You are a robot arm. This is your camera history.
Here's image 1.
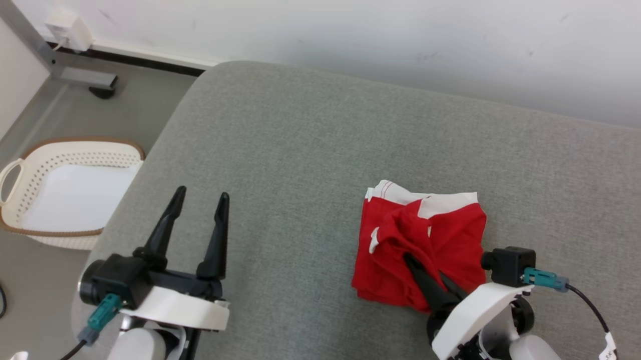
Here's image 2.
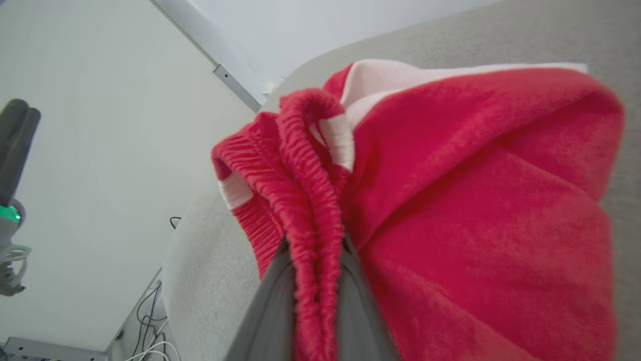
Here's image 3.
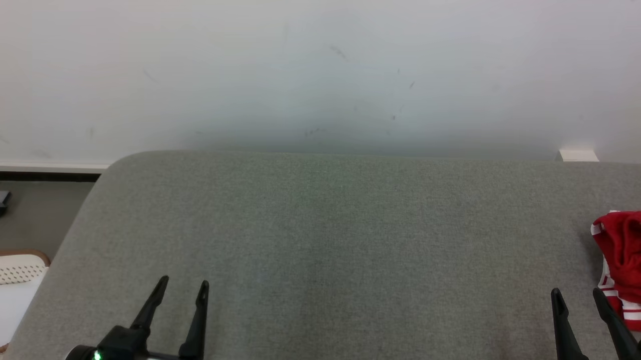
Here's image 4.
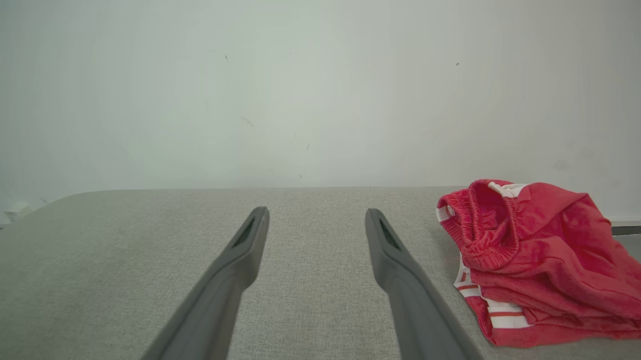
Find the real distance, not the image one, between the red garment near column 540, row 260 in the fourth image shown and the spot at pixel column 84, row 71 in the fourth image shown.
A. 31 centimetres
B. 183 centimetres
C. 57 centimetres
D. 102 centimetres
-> D
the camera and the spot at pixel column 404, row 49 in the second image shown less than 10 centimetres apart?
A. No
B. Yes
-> A
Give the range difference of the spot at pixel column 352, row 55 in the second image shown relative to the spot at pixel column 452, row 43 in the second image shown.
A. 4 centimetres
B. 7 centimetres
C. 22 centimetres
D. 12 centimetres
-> D
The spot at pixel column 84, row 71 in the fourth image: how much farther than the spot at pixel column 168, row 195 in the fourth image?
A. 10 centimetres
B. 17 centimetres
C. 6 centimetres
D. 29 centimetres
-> B
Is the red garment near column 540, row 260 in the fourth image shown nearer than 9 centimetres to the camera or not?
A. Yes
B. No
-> B
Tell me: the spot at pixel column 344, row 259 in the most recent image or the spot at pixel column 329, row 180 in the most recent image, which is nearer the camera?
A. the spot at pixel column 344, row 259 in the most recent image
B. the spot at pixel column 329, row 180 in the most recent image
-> A
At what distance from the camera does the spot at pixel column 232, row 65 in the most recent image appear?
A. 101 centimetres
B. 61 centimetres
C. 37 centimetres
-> B
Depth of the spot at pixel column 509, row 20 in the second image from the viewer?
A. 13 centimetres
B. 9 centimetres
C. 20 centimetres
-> C
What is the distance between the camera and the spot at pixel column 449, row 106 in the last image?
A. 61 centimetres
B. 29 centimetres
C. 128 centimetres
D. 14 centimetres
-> A
